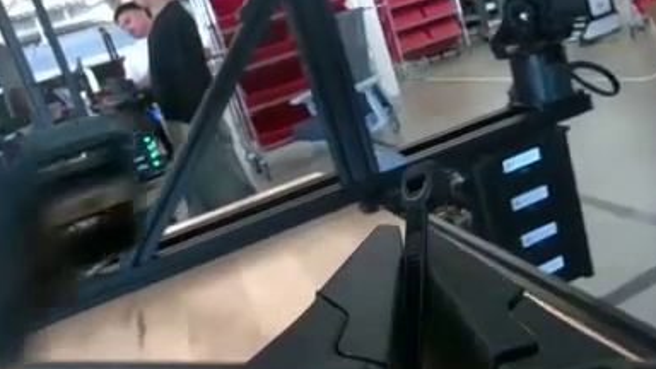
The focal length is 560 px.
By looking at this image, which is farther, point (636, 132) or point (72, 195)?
point (636, 132)

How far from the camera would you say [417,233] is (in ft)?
0.32

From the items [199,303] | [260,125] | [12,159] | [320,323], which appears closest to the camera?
[320,323]

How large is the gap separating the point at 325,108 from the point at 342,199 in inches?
3.51

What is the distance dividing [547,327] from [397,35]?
452.4cm

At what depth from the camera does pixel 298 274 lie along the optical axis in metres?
0.43

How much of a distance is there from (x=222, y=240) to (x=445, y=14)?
4.31 metres

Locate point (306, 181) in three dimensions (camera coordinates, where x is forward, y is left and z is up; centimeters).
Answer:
(60.1, 2.2, 0.3)

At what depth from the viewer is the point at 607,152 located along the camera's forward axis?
2750 millimetres

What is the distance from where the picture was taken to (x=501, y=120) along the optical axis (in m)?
0.59

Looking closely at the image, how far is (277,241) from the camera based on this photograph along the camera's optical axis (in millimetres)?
510

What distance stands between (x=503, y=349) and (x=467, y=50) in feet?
15.67

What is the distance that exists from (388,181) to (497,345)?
1.572ft

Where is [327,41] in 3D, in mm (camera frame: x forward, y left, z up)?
(509, 0, 133)

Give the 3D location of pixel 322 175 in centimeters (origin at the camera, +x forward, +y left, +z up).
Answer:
(59.8, 0.6, 1.1)

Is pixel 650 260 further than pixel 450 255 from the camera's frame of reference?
Yes

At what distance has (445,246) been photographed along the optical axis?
0.299 ft

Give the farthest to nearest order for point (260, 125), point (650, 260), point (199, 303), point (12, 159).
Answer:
point (260, 125) > point (650, 260) > point (199, 303) > point (12, 159)

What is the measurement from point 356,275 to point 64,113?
251.0cm

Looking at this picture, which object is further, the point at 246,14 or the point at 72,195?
the point at 246,14

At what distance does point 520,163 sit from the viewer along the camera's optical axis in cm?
56.7

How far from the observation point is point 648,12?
2.38 meters

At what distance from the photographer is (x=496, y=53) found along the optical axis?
611 mm
